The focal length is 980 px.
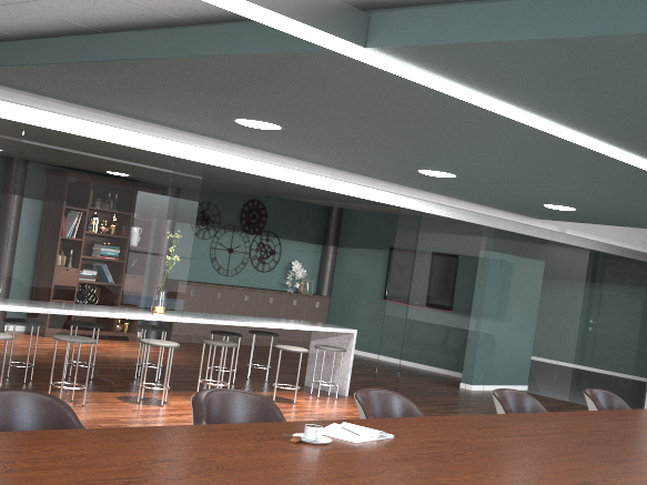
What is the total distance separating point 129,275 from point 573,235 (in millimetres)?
5274

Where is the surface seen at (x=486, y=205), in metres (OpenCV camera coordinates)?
(1.42, -0.32, 8.49)

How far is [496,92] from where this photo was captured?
3450 mm

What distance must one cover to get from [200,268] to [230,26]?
1061 centimetres

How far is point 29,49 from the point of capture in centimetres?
449

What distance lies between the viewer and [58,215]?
5746mm

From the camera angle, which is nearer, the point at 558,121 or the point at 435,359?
the point at 558,121

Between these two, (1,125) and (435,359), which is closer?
(1,125)

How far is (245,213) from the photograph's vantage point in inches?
570

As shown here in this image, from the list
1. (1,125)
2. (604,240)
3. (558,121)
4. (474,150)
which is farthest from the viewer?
(604,240)

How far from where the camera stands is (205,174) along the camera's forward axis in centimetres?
977

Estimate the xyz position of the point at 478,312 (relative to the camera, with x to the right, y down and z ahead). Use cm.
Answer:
(141, 63, 884)

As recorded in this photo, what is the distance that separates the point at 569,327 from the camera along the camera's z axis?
10027 mm

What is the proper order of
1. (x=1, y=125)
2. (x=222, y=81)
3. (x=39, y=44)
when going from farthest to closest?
(x=1, y=125)
(x=39, y=44)
(x=222, y=81)

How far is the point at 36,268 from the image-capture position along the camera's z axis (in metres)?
5.68

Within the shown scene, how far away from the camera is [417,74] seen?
328cm

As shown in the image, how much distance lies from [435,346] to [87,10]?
520 centimetres

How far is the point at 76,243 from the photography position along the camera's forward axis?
5845 mm

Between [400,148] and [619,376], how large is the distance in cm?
658

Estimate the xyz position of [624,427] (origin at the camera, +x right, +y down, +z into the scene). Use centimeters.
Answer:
(160, 99, 513)

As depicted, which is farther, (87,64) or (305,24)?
(87,64)

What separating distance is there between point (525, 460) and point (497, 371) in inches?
215

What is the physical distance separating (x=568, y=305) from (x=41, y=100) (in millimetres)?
6195
